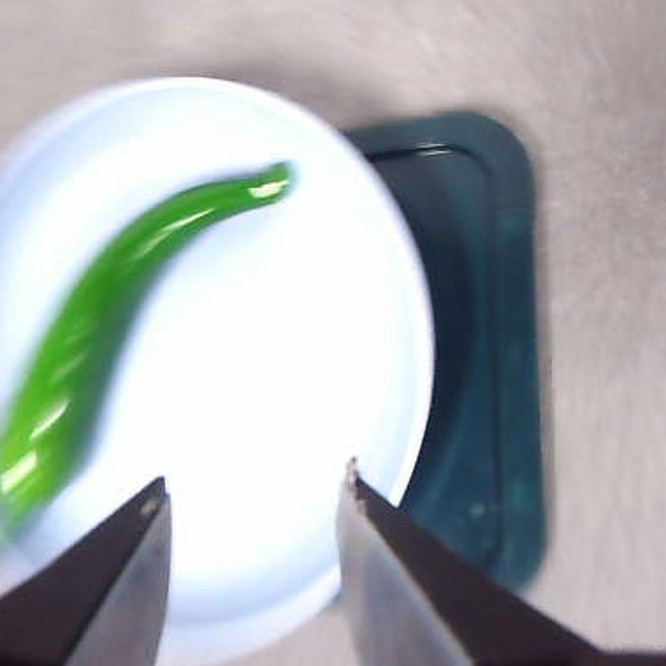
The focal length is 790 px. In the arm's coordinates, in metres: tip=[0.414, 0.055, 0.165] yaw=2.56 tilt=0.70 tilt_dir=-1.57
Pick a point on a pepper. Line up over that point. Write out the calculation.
Pepper: pixel (111, 320)
Going straight down, the gripper lands at: (446, 519)
Gap right in the image ≈ -0.113 m
Gap up in the image ≈ 0.068 m
Image right, in the arm's axes = (cos(yaw), sin(yaw)) = (cos(2.56), sin(2.56)) = (-0.836, 0.549)
Image up, in the arm's axes = (-sin(yaw), cos(yaw)) = (-0.549, -0.836)
Move = gap right * image right + gap up * image up = -0.113 * (-0.836, 0.549) + 0.068 * (-0.549, -0.836) = (0.057, -0.119) m
Goal = tip + move = (0.414, 0.055) + (0.057, -0.119) = (0.471, -0.064) m
Length of the move = sqrt(0.057^2 + (-0.119)^2) = 0.132 m
Lined up already (within 0.02 m)? 0.132 >= 0.02, so no
